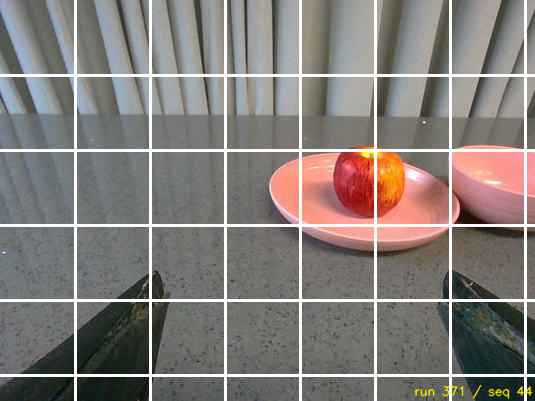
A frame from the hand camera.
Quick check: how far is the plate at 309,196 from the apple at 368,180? In the real scene, the plate at 309,196 and the apple at 368,180 are separated by 3.3 inches, point to point.
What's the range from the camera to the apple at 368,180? The apple at 368,180 lies at roughly 12.3 inches from the camera.
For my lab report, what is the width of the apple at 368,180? The apple at 368,180 has a width of 2.6 inches.
